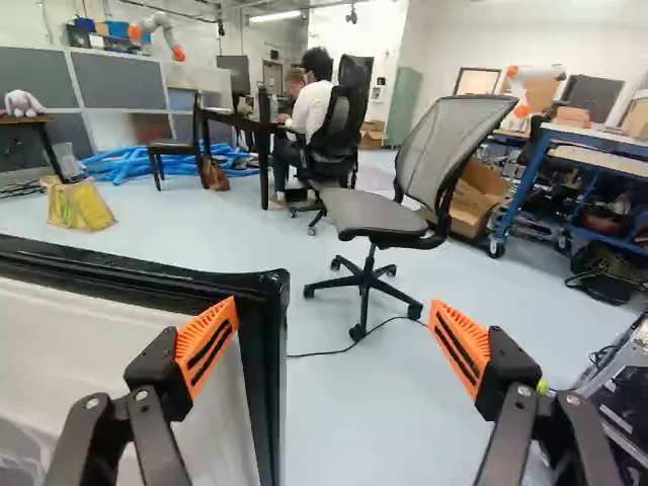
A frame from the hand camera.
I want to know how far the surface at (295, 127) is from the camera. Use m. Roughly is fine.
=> 1.9 meters
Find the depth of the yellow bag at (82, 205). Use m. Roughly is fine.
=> 1.6 meters
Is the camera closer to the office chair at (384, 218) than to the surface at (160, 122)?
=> yep
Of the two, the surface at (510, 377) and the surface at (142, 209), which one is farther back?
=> the surface at (142, 209)
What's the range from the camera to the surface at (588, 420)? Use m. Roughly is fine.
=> 0.1 meters
